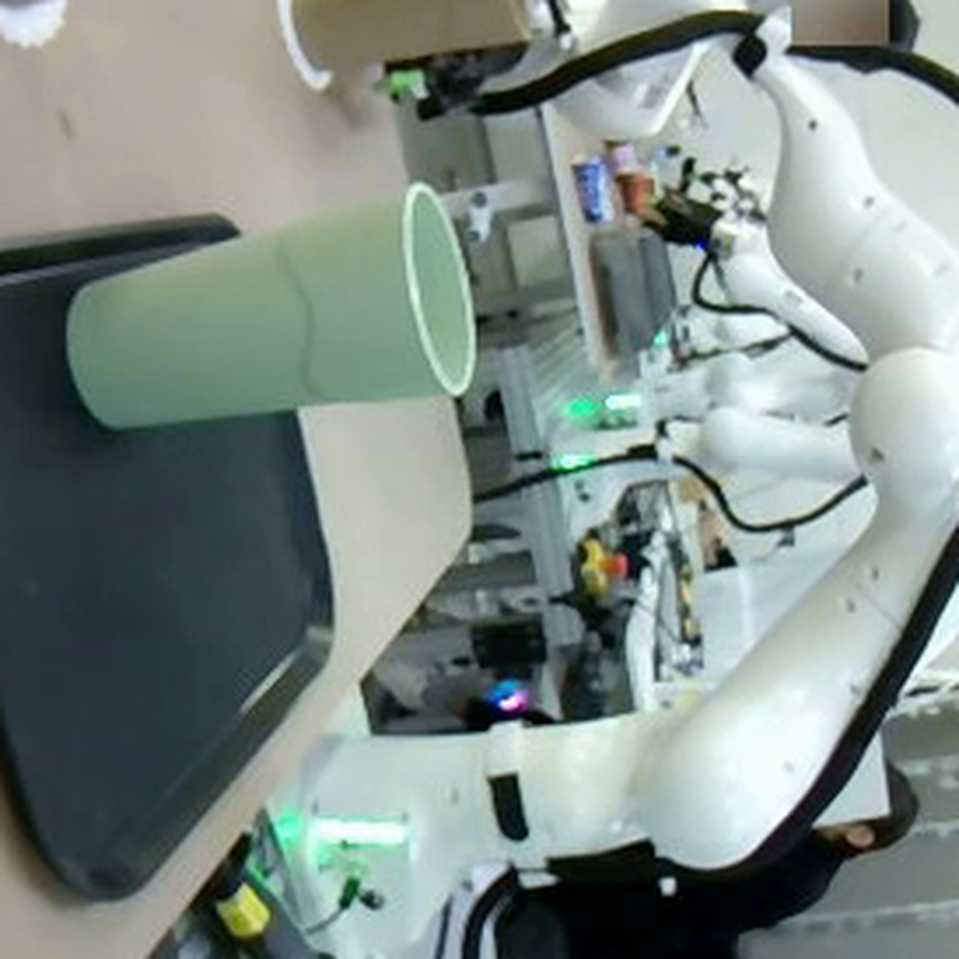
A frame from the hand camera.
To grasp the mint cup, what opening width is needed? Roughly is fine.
It's about 7 cm across.
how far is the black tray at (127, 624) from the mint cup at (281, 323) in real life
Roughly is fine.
Around 15 cm, point to point.
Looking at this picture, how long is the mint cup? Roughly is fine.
It's 17 cm long.
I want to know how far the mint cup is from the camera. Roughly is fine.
Estimated at 49 cm.
